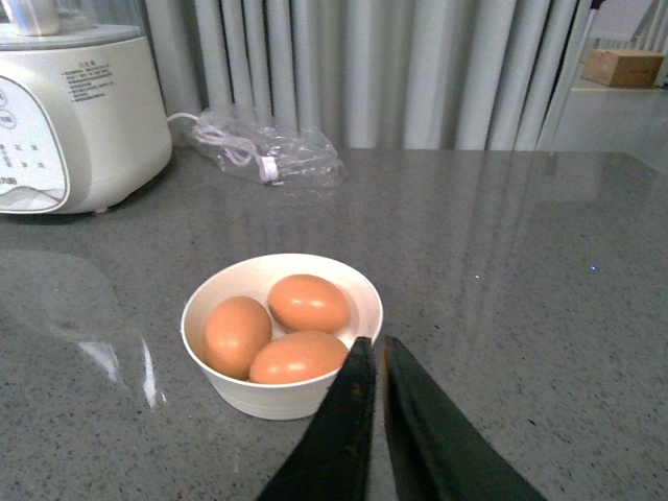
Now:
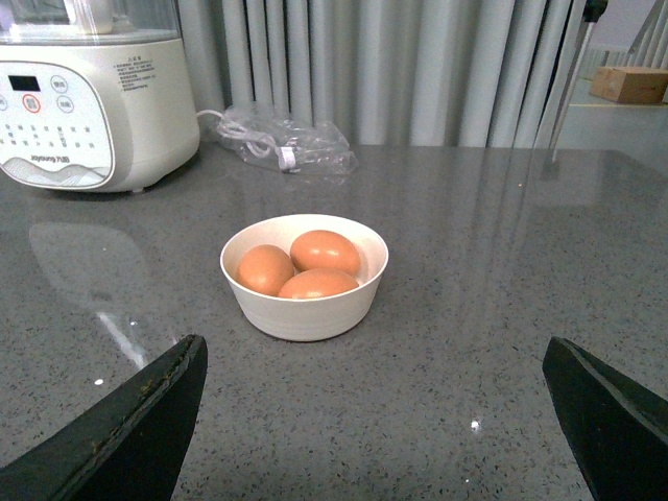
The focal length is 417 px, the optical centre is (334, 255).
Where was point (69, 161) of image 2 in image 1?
[16, 182]
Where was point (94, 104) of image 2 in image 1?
[40, 119]
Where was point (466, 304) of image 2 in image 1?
[472, 359]
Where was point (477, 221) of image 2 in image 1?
[480, 245]
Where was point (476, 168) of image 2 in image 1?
[475, 176]
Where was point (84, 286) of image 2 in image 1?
[27, 342]
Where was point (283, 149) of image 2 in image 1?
[264, 160]
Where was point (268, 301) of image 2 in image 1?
[238, 385]
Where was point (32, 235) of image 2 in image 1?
out of view
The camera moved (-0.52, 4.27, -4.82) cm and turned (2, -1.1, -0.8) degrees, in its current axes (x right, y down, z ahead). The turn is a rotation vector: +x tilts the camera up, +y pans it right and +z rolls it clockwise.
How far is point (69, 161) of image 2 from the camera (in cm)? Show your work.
Same point in image 1: (16, 182)
Lens distortion: small
Corrected for the turn = (16, 182) rotated by (-2, 1.1, 0.8) degrees = (31, 194)
Parallax in x = 31 - 69 = -38 px
Pixels from centre = 31 - 334 = -303 px
Depth = (focal length × move right - pixels from centre × move ahead) / parallax = (417 × (-0.52) - (-303) × (-4.82)) / (-38) = (-216.84 - 1460.46) / (-38) = -1677.3 / (-38) = 44.1 cm
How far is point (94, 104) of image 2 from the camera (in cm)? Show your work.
Same point in image 1: (40, 119)
Lens distortion: small
Corrected for the turn = (40, 119) rotated by (-2, 1.1, 0.8) degrees = (57, 133)
Parallax in x = 57 - 94 = -37 px
Pixels from centre = 57 - 334 = -277 px
Depth = (focal length × move right - pixels from centre × move ahead) / parallax = (417 × (-0.52) - (-277) × (-4.82)) / (-37) = (-216.84 - 1335.14) / (-37) = -1551.98 / (-37) = 41.9 cm
